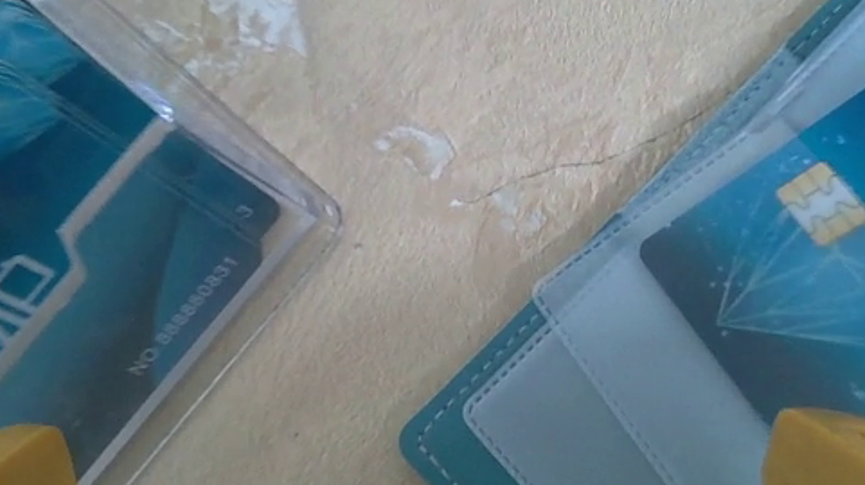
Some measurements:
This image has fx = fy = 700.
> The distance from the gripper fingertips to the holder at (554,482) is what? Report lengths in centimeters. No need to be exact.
4 centimeters
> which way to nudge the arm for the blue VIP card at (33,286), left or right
Left
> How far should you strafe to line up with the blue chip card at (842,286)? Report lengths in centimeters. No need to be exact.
Right: 7 centimeters
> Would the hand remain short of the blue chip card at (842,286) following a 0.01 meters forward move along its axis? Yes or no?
Yes
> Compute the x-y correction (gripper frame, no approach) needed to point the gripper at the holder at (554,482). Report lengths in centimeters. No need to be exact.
Right: 3 centimeters, then down: 3 centimeters
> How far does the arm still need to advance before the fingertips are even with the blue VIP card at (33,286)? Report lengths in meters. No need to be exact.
0.02 meters
